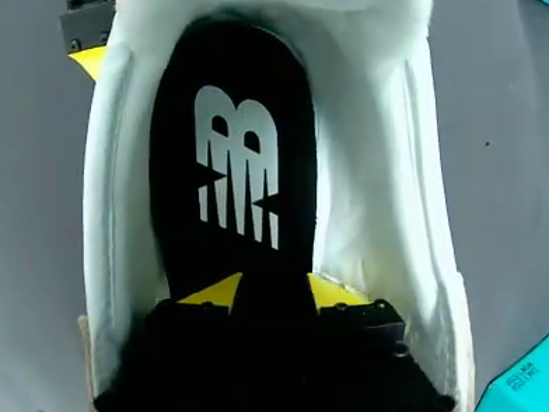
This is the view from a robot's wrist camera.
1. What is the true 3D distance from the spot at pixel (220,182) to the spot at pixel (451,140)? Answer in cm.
14.0cm
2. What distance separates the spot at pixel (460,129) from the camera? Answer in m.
0.151m
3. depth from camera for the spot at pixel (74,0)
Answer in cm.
5.5cm
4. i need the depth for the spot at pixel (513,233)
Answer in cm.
18.1cm
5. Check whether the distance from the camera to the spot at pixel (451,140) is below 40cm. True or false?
true
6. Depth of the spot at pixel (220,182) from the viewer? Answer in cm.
9.6cm
